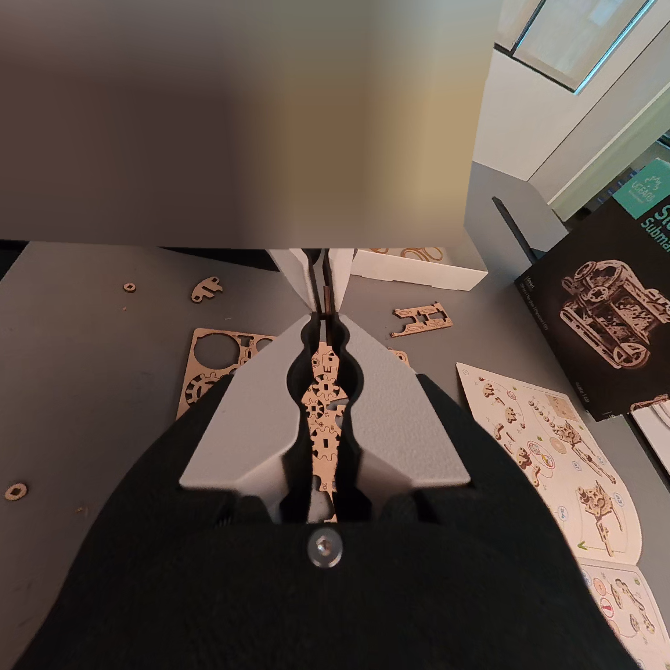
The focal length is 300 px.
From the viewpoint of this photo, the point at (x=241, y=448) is 0.07 meters away.
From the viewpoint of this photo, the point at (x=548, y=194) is 2.90 meters away.
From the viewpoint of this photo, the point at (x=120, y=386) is 0.18 meters away.
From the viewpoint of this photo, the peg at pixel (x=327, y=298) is 0.15 meters away.
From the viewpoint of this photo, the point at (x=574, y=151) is 2.71 meters away.
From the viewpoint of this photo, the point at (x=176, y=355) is 0.20 meters away.
